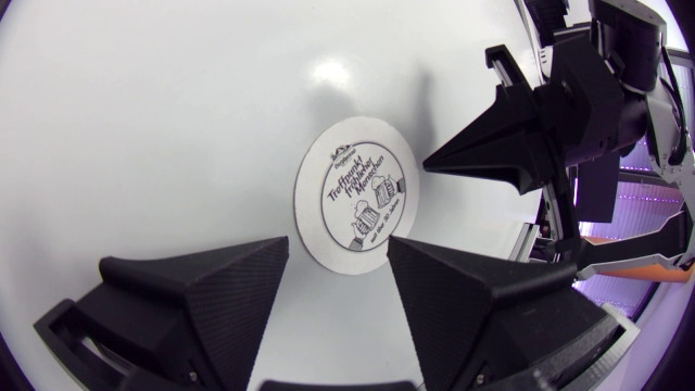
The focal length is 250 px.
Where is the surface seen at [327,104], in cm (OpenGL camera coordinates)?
(-0.5, 4.1, -13.7)

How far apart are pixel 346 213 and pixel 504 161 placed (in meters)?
0.104

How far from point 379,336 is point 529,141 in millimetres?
186

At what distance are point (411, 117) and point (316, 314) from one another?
0.154 m

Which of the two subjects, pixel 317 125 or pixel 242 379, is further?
pixel 317 125

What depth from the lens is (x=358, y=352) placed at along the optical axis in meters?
0.164

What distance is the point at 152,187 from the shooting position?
0.089 meters

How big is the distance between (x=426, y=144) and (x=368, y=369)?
0.206 m

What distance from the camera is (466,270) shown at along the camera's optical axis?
2.43 inches

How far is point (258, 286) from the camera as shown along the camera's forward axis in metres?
0.088

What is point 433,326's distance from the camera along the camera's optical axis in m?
0.075

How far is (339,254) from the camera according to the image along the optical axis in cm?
14.7

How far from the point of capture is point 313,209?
0.136 m

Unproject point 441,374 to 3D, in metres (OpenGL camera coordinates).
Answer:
(0.040, -0.074, -0.064)

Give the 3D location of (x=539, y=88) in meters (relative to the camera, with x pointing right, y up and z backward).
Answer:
(0.137, 0.059, -0.116)

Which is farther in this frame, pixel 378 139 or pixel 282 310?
pixel 378 139

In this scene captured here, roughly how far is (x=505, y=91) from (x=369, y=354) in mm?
230

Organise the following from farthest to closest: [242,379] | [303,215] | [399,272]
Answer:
[303,215] → [399,272] → [242,379]

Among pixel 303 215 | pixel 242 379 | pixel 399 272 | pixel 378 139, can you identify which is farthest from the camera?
pixel 378 139

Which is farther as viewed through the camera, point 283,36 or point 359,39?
point 359,39

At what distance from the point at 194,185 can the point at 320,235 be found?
0.074 meters

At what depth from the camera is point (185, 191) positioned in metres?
0.098

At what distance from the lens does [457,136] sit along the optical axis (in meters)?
0.153
